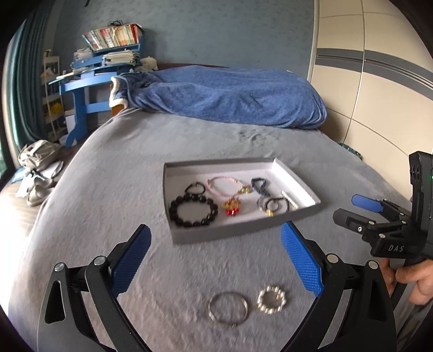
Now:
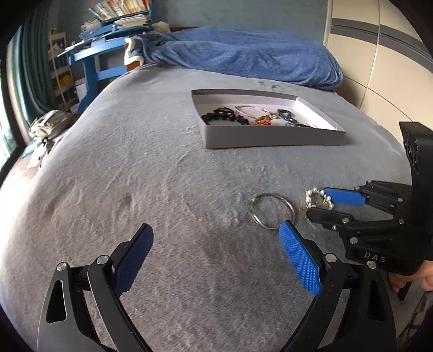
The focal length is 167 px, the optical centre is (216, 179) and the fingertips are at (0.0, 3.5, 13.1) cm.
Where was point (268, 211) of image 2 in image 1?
[223, 308]
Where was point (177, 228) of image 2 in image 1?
[149, 321]
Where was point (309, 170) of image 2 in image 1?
[272, 259]
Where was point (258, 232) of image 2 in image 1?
[212, 327]
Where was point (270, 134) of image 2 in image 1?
[235, 228]
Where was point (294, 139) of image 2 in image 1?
[261, 226]
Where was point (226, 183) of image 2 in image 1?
[189, 283]
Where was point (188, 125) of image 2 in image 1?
[159, 210]
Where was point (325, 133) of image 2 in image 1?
[296, 212]
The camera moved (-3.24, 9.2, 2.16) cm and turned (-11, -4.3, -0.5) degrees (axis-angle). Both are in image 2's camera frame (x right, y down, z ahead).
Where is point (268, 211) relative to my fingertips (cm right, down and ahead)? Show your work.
In image 1: (223, 308)
Lens distortion: too large to triangulate
Depth ≈ 16.1 cm
Right of the camera ≈ 5.2 cm
Down from the camera ≈ 3.3 cm
From the fingertips = (right, down, depth) - fingertips = (5.2, 3.3, 16.1) - (0.0, 3.5, 13.1) = (5.2, -0.2, 3.0) cm
Between the fingers? no
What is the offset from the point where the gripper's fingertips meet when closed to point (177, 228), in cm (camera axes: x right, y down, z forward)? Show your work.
In image 1: (149, 321)
Lens distortion: too large to triangulate
Depth ≈ 14.0 cm
Right of the camera ≈ -3.5 cm
Down from the camera ≈ 4.4 cm
From the fingertips = (right, down, depth) - fingertips = (-3.5, 4.4, 14.0) - (0.0, 3.5, 13.1) = (-3.5, 0.9, 0.9) cm
Between the fingers? maybe
